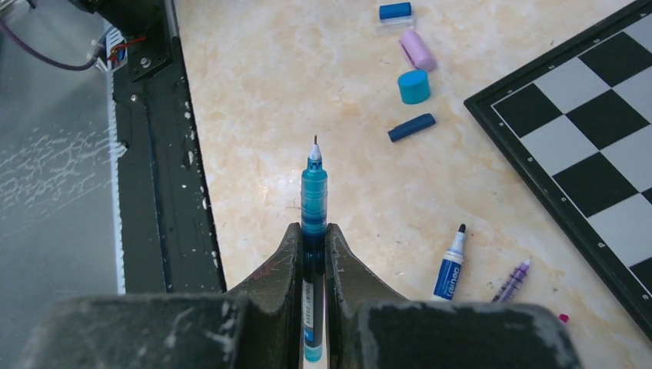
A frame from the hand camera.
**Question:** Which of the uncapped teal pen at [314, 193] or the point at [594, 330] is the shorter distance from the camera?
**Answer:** the uncapped teal pen at [314, 193]

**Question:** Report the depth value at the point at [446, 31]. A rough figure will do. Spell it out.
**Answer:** thirty-two centimetres

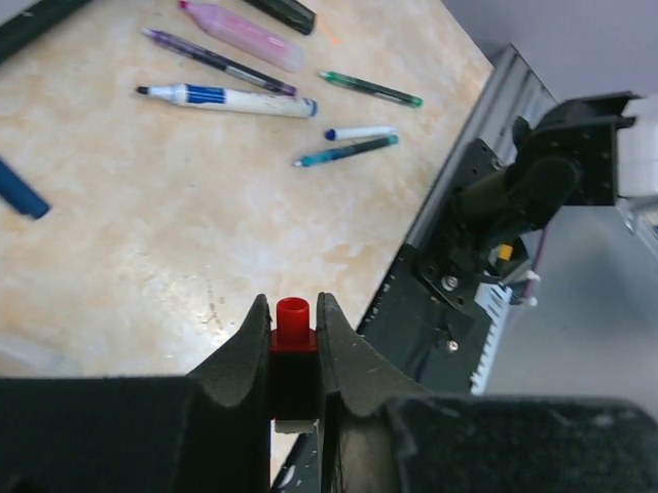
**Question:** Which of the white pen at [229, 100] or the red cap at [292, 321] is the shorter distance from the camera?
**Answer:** the red cap

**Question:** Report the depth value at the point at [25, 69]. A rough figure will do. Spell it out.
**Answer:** twenty-five centimetres

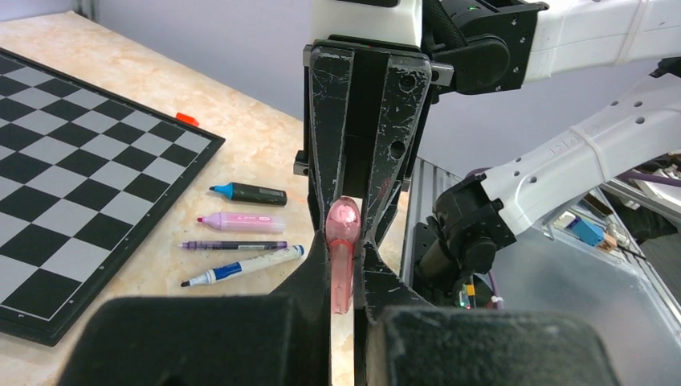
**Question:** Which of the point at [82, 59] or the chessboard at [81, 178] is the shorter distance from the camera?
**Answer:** the chessboard at [81, 178]

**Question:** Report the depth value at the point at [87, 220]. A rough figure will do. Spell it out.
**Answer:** thirty-three centimetres

